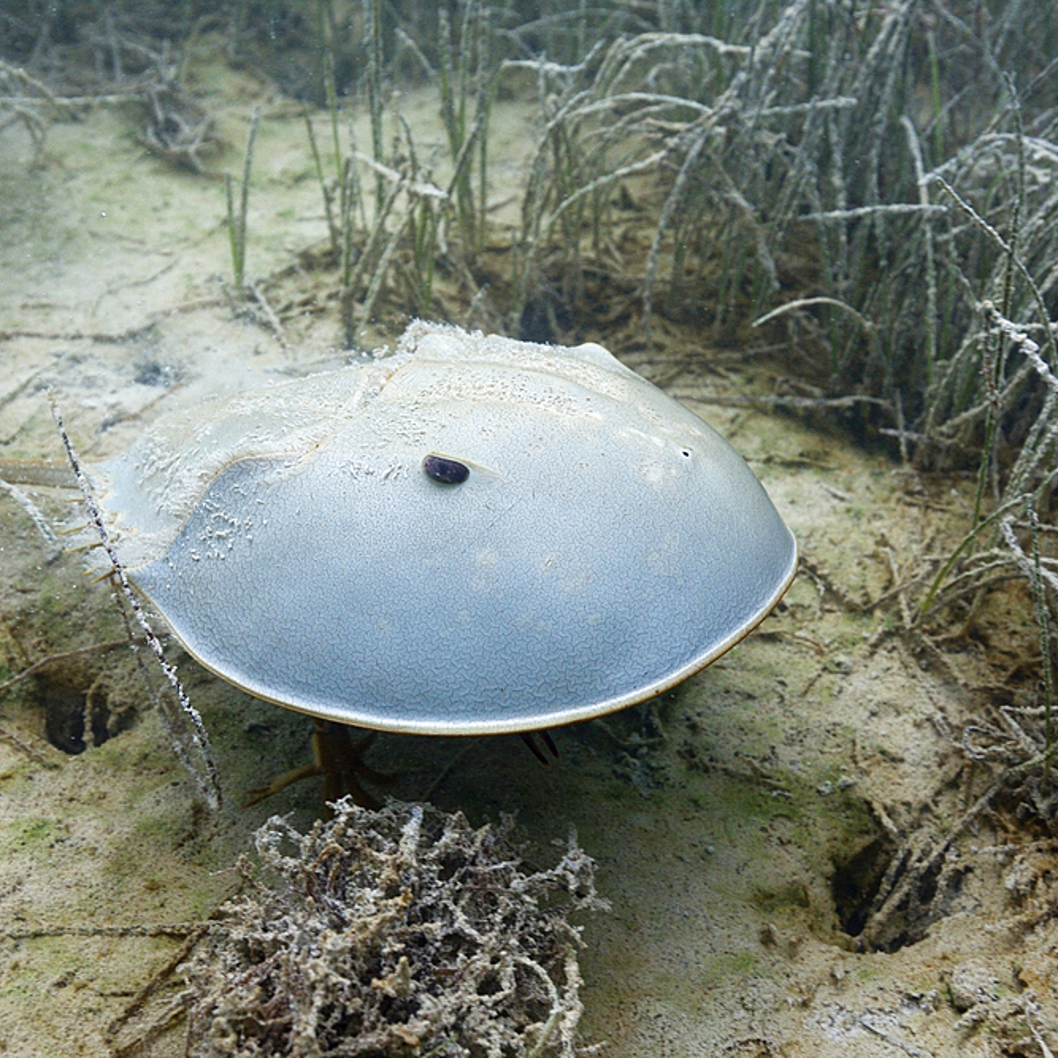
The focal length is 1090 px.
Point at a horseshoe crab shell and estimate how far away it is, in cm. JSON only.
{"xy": [449, 538], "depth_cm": 35.5}
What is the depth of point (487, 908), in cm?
35.6
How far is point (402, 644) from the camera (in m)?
0.35
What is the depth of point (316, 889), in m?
0.35
